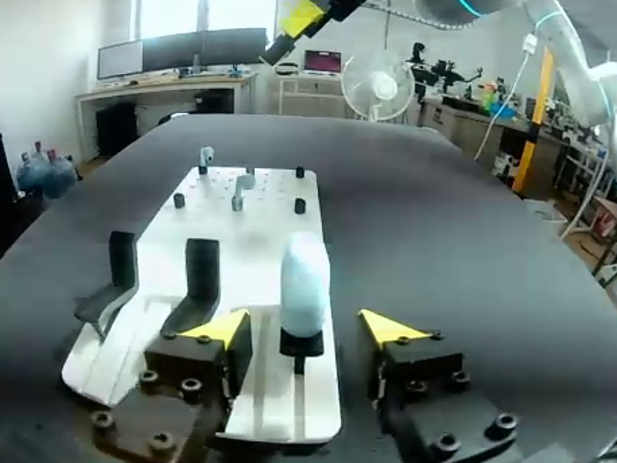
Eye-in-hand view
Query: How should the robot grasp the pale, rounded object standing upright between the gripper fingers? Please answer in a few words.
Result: Gently, by its sides.
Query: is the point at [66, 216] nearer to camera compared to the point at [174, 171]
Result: Yep
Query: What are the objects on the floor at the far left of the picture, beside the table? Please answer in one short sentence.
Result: They appear to be large bluish plastic bottles.
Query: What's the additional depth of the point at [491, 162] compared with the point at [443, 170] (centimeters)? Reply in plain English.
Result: The point at [491, 162] sits deeper in the scene than the point at [443, 170], by 106.8 cm.
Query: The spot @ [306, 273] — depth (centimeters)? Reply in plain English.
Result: In this image, the depth of the spot @ [306, 273] is roughly 12.0 cm.
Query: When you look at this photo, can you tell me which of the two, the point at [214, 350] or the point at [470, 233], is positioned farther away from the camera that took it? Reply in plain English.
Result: Measured from the camera, the farther of the point at [214, 350] and the point at [470, 233] is the point at [470, 233].
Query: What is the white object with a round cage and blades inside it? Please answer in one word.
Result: Fan
